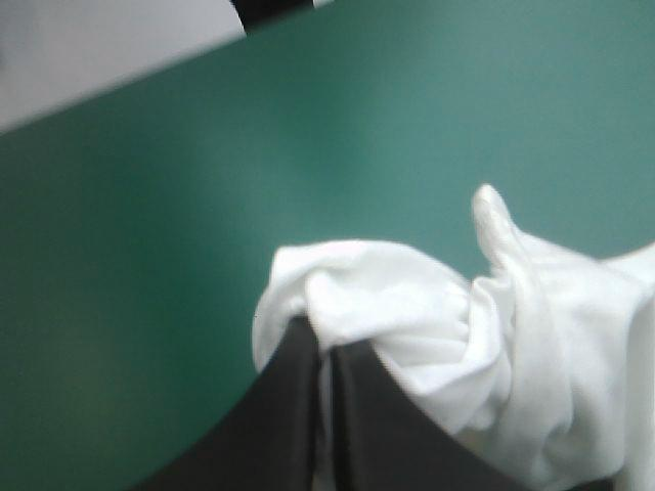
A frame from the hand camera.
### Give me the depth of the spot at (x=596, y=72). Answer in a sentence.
In camera coordinates, the spot at (x=596, y=72) has a depth of 459 mm.

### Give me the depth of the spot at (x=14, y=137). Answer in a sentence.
In camera coordinates, the spot at (x=14, y=137) has a depth of 509 mm.

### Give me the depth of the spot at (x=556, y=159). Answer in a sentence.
In camera coordinates, the spot at (x=556, y=159) has a depth of 420 mm.

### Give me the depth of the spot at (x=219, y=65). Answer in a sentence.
In camera coordinates, the spot at (x=219, y=65) has a depth of 515 mm.

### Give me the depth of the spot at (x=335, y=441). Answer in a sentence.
In camera coordinates, the spot at (x=335, y=441) has a depth of 100 mm.

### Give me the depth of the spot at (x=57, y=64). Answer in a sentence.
In camera coordinates, the spot at (x=57, y=64) has a depth of 2006 mm.

